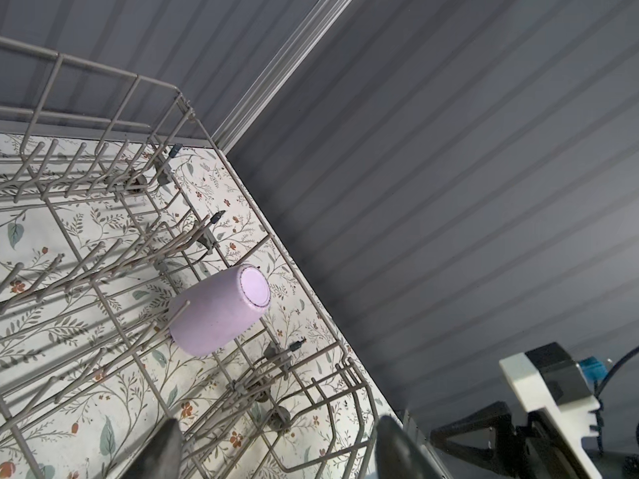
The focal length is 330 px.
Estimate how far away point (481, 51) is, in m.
0.56
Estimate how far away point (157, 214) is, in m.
0.52
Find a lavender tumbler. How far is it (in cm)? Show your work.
Pixel: (230, 298)
Opposite edges: (172, 336), (267, 281)
Size in pixels = sqrt((267 - 172)**2 + (336 - 281)**2) = 110 px
Actual size ~ 12.0 cm
Depth = focal length * actual size / size in pixels = 330 * 12.0 / 110 = 36.0 cm
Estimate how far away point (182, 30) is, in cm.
50.4
